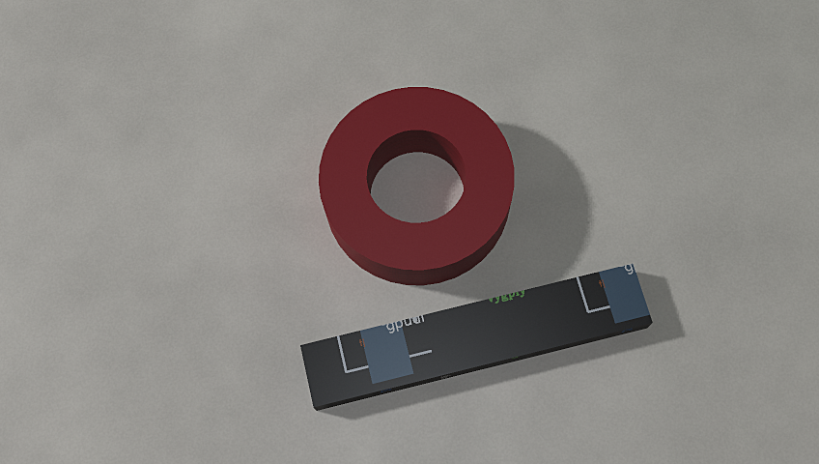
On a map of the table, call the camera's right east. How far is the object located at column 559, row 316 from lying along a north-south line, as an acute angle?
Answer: approximately 81 degrees
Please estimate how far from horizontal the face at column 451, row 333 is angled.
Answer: approximately 0 degrees
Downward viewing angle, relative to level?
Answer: approximately 72 degrees
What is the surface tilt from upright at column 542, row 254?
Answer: approximately 90 degrees
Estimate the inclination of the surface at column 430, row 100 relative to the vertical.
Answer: approximately 90 degrees
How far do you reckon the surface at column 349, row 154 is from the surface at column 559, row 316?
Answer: approximately 8.5 cm
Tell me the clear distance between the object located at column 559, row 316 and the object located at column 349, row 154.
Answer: approximately 1.1 cm
